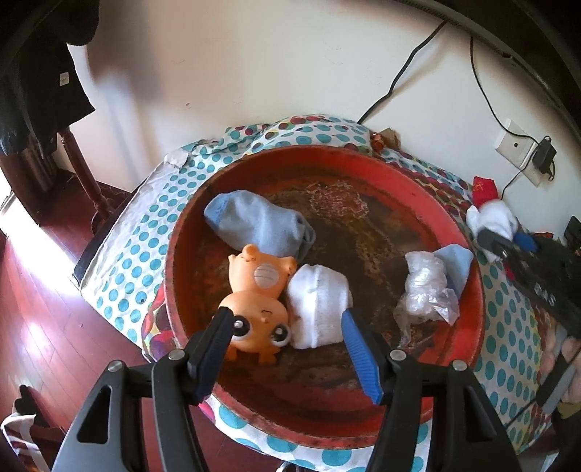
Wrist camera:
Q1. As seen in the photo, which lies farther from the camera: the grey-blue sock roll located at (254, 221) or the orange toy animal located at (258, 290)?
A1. The grey-blue sock roll is further away.

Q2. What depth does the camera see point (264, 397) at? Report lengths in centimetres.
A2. Maybe 13.8 centimetres.

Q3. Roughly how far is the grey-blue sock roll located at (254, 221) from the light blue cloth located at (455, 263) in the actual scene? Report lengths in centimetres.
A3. It comes to 20.4 centimetres.

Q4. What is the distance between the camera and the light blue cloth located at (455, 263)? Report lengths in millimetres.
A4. Its depth is about 181 millimetres.

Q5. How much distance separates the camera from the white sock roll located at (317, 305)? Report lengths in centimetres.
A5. 14.6 centimetres, roughly.

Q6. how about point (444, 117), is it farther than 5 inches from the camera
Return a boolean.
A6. True

